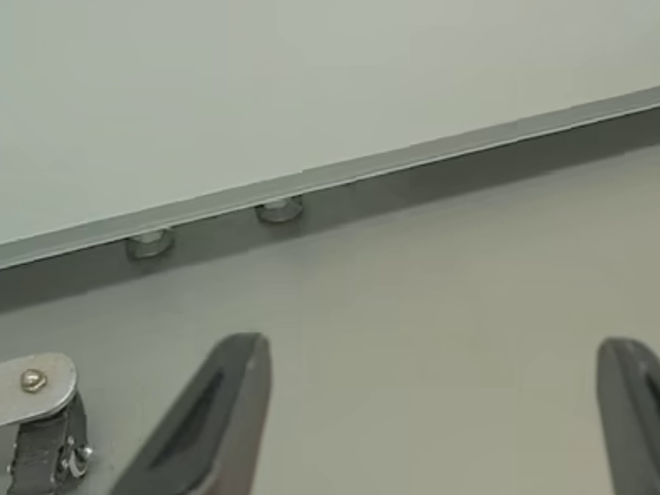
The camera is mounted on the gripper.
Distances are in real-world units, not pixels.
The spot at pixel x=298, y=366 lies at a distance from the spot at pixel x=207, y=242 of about 15.0 cm.
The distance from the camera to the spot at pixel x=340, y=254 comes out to 64.4 cm.
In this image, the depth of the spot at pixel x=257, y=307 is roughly 61.3 cm.
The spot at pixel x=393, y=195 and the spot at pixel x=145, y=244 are 20.2 cm apart.
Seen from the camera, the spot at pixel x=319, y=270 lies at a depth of 63.2 cm.
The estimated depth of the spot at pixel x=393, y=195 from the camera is 68.7 cm.
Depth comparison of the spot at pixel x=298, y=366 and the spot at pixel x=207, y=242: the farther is the spot at pixel x=207, y=242.
